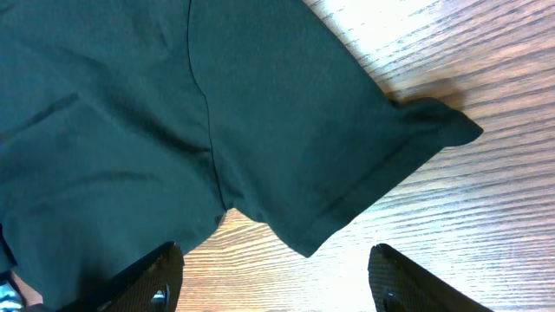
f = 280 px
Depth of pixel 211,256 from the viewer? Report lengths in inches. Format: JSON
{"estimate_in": 10.6}
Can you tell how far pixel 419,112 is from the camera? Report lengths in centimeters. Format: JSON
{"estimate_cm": 16.4}
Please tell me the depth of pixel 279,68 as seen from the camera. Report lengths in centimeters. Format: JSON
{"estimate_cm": 17.8}
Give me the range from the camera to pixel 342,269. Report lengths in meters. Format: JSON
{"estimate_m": 0.223}
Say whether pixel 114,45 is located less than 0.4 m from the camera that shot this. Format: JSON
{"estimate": true}
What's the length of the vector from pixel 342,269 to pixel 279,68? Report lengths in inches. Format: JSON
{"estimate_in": 6.3}
